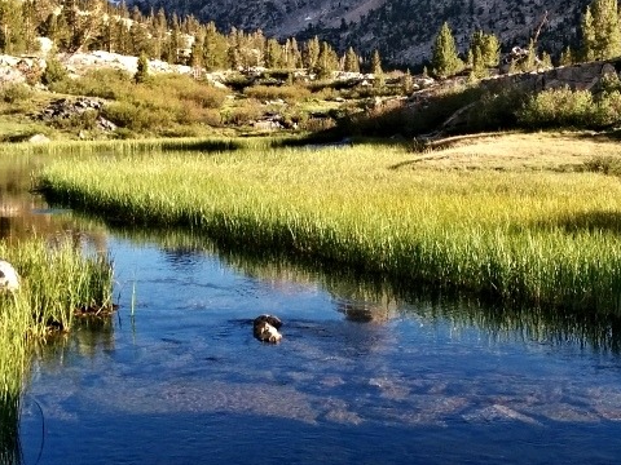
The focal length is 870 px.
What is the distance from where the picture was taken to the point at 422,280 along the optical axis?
18733mm

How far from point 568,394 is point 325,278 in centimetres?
882

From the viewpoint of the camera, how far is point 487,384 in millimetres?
12152

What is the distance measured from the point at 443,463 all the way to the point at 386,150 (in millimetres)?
39467

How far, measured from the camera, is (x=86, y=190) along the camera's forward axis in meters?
34.5

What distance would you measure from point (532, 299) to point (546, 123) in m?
33.9

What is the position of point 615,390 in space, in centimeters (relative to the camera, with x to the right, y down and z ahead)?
(412, 214, 1167)

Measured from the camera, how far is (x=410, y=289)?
18.3 m

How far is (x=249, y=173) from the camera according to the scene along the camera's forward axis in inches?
1420

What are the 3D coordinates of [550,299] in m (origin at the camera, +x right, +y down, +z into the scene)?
(4.54, 1.26, 16.32)

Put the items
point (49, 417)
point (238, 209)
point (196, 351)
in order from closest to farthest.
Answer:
point (49, 417) < point (196, 351) < point (238, 209)

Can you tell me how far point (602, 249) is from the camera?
1658cm

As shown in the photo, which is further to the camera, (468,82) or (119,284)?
(468,82)

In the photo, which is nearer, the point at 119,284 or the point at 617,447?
the point at 617,447

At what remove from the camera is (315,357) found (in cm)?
1370

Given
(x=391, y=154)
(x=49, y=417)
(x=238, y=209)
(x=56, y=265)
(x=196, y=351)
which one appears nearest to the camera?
(x=49, y=417)

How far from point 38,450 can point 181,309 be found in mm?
6993

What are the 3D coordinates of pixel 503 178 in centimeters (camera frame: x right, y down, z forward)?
(664, -184, 2951)

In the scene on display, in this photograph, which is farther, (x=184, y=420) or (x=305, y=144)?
(x=305, y=144)

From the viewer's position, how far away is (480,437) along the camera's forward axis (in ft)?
33.6

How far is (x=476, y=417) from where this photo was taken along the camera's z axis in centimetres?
1090

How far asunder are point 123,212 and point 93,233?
128 inches

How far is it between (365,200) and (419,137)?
33.4 m
